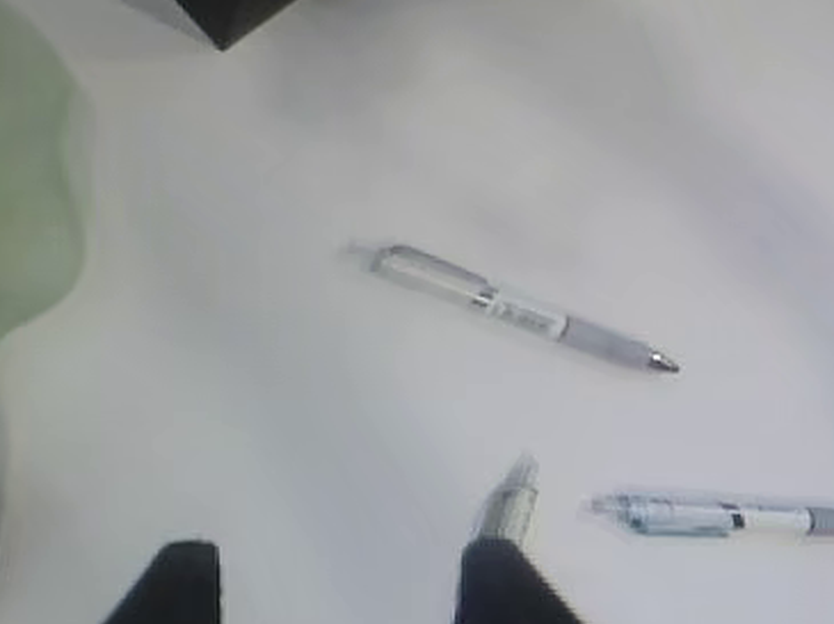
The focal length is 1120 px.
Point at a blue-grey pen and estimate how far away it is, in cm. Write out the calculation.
Position in the image: (403, 266)
Endpoints: (376, 254), (680, 368)
Apparent span = √((680 - 376)² + (368 - 254)²) = 325 px
True span ≈ 13.9 cm
Depth = focal length × true span / apparent span = 1120 × 13.9 / 325 = 47.9 cm
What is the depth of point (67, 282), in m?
0.374
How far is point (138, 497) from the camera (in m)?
0.411
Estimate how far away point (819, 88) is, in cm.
54.2
